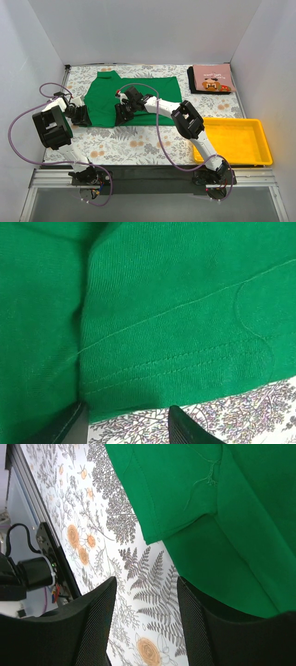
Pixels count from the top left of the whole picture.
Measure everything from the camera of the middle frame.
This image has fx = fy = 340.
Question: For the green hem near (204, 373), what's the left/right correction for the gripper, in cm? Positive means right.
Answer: 3.6

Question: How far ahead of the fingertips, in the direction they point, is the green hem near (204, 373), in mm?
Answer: 16

